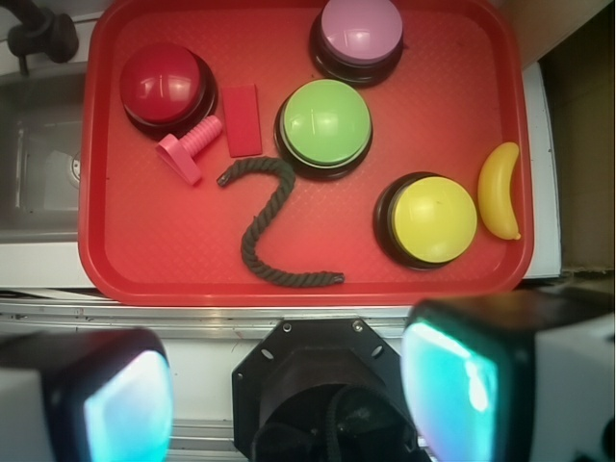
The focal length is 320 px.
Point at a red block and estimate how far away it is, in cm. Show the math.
Position in the image: (243, 119)
Edge pixels: (238, 87), (245, 156)
Size in pixels = √((245 − 238)² + (156 − 87)²) = 69 px
True size ≈ 6.0 cm
Depth = focal length × true size / size in pixels = 320 × 6.0 / 69 = 27.8 cm
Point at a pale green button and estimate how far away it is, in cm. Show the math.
Position in the image: (327, 122)
Edge pixels: (278, 115), (371, 133)
Size in pixels = √((371 − 278)² + (133 − 115)²) = 95 px
True size ≈ 7.7 cm
Depth = focal length × true size / size in pixels = 320 × 7.7 / 95 = 25.9 cm
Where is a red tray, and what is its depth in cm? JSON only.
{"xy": [125, 260], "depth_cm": 27.9}
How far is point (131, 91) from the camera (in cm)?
25.3
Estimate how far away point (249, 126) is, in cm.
27.8
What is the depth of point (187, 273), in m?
0.280
